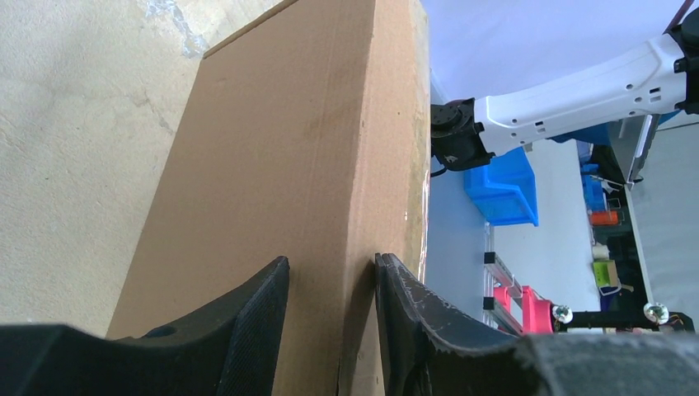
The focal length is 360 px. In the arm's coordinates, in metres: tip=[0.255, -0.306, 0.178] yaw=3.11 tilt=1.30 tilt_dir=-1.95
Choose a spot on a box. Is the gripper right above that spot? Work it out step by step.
Box: pixel (294, 181)
Where the gripper would land: (335, 259)
Offset right in the image ≈ -0.001 m
Offset up in the image ≈ 0.040 m
Image right, in the arm's axes = (cos(yaw), sin(yaw)) = (cos(3.11), sin(3.11)) = (-1.000, 0.032)
Image up, in the arm's axes = (-sin(yaw), cos(yaw)) = (-0.032, -1.000)
Move = offset right × image right + offset up × image up = -0.001 × (-1.000, 0.032) + 0.040 × (-0.032, -1.000) = (0.000, -0.040) m
Target = tip + move = (0.255, -0.306) + (0.000, -0.040) = (0.255, -0.346) m
Distance to move = √(0.000² + (-0.040)²) = 0.040 m
Lined up (within 0.02 m)? 0.040 ≥ 0.02, so no
